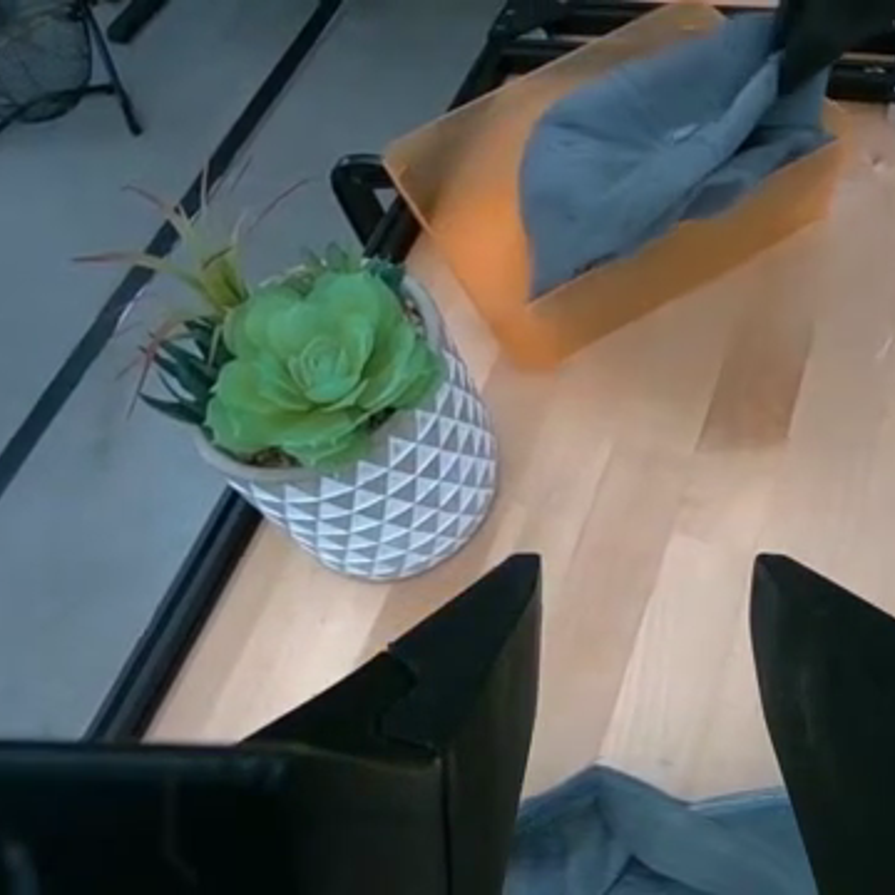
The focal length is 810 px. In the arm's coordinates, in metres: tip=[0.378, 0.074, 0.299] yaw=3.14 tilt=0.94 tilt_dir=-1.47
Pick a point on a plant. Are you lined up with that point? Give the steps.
Plant: pixel (292, 364)
Where the gripper would land, going straight down: (685, 861)
Offset right in the image ≈ -0.148 m
Offset up in the image ≈ 0.179 m
Image right, in the arm's axes = (cos(yaw), sin(yaw)) = (cos(3.14), sin(3.14)) = (-1.000, 0.002)
Image up, in the arm's axes = (-sin(yaw), cos(yaw)) = (-0.002, -1.000)
Move = offset right · image right + offset up · image up = -0.148 · (-1.000, 0.002) + 0.179 · (-0.002, -1.000) = (0.148, -0.179) m
Target = tip + move = (0.378, 0.074) + (0.148, -0.179) = (0.526, -0.105) m
Distance to move = √(0.148² + (-0.179)²) = 0.232 m
Lined up (within 0.02 m)? 0.232 ≥ 0.02, so no
